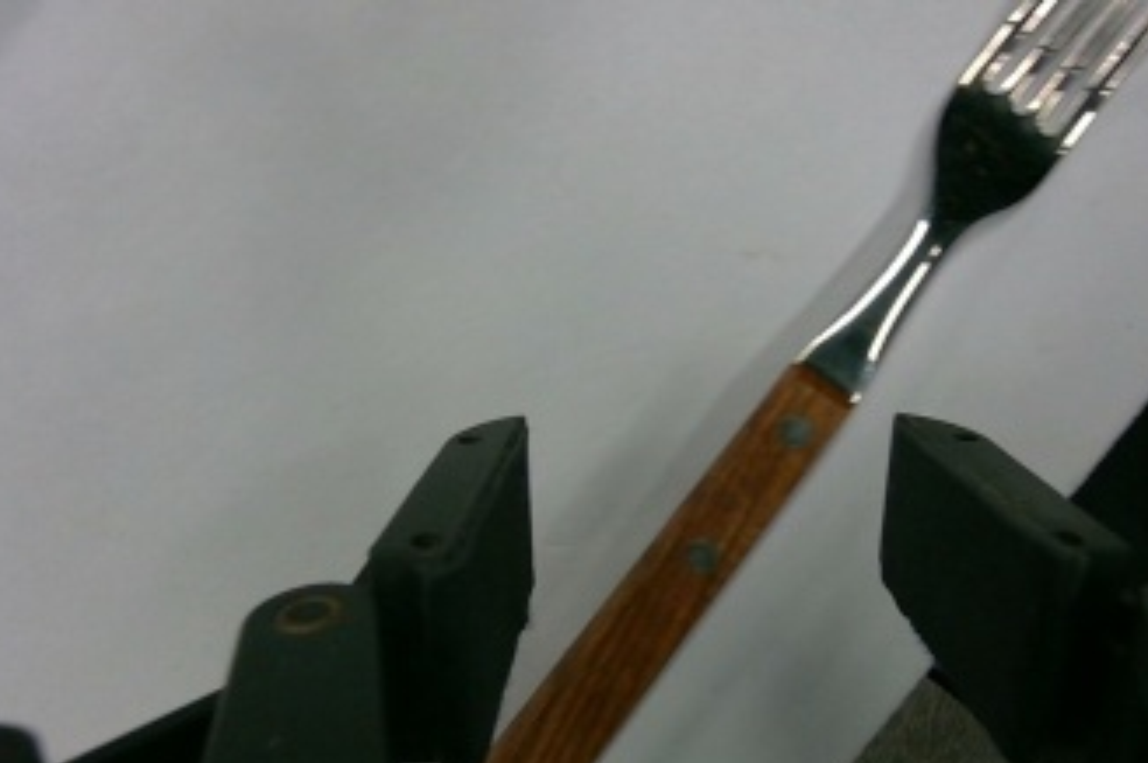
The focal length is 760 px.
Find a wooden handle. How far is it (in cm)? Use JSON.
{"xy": [551, 743], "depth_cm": 14.5}
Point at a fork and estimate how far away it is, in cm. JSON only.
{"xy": [1051, 64], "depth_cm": 14.5}
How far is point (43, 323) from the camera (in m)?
0.144
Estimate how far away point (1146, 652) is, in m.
0.064
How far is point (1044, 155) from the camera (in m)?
0.145
